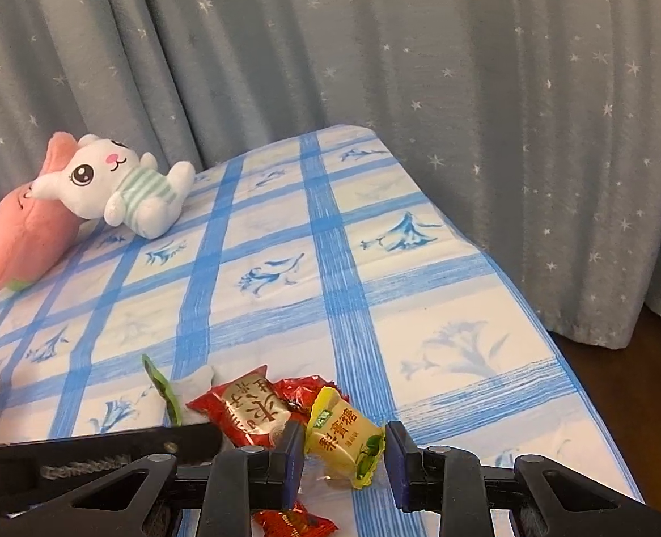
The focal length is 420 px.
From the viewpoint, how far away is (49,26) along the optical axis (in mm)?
488

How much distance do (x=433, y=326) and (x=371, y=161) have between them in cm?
29.1

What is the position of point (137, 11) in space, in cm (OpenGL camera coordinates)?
(-30.5, 42.2, -53.7)

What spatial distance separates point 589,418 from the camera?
0.17 m

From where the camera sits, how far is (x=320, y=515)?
0.562ft

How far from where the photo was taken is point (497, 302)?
256 mm

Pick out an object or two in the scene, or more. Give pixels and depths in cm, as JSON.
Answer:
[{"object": "blue-checked tablecloth", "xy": [288, 300], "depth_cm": 31.0}, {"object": "yellow-green wrapped candy", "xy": [342, 436], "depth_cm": 13.5}, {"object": "white plush rabbit", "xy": [113, 184], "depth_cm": 44.2}]

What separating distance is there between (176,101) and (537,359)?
664 millimetres

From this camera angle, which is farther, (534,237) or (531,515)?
(534,237)

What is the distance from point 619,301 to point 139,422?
1123mm

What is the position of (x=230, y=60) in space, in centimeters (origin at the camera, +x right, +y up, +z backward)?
(-15.3, 32.3, -58.5)

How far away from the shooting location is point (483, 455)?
17.5 cm

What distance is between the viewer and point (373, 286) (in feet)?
0.98

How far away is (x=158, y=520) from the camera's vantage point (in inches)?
2.52

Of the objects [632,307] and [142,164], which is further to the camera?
[632,307]

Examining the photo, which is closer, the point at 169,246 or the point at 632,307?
the point at 169,246

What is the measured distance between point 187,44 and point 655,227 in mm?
1037

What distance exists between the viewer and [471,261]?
0.967ft
